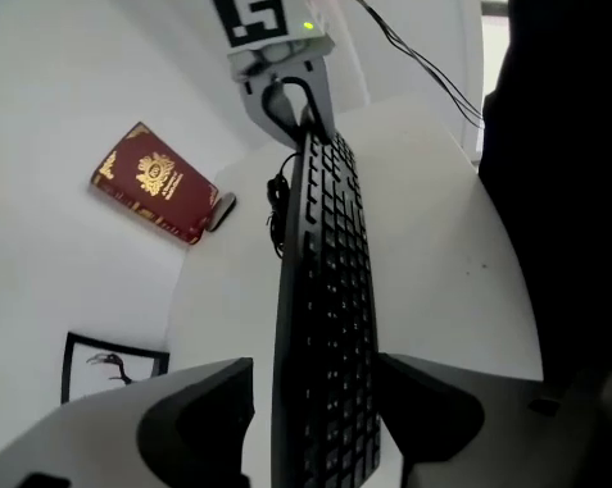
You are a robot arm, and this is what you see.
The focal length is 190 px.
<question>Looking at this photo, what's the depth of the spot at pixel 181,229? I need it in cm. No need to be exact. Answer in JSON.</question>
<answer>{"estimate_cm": 41}</answer>
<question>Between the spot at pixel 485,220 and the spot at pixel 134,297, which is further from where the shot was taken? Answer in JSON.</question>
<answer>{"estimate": "spot at pixel 134,297"}</answer>
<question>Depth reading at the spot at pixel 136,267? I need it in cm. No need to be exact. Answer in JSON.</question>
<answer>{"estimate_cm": 33}</answer>
